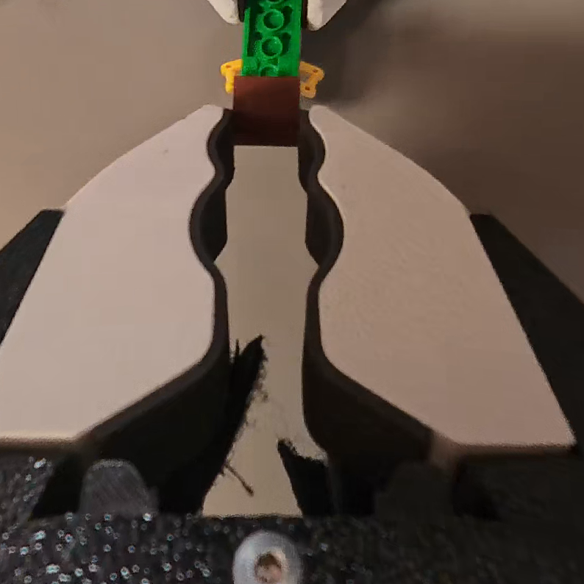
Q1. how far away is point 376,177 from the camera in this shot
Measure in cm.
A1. 10.2 cm

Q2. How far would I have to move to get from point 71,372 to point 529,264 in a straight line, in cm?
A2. 6.4 cm

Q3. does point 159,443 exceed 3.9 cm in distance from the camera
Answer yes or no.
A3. Yes

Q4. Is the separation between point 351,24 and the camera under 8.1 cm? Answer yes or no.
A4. No

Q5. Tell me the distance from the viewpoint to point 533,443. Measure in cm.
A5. 7.0 cm

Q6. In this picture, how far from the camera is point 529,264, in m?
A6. 0.089 m

